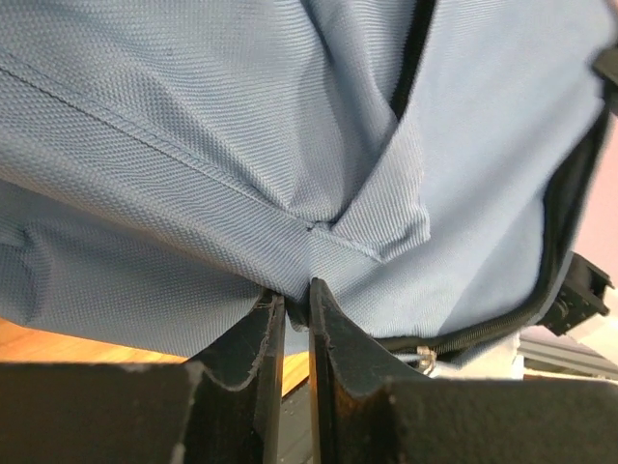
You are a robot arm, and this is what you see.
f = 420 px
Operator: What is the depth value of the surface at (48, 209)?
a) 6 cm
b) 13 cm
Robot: b)
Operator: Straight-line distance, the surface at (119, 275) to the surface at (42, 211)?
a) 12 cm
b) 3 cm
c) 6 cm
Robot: b)
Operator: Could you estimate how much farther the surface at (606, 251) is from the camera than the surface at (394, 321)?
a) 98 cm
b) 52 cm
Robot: b)
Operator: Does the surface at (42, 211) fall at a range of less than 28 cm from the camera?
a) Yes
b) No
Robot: a)
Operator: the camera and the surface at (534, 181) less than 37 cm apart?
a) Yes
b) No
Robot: a)
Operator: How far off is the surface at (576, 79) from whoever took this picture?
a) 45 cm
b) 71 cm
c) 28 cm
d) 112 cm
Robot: c)
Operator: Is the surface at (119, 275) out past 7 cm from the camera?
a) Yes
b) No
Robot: a)
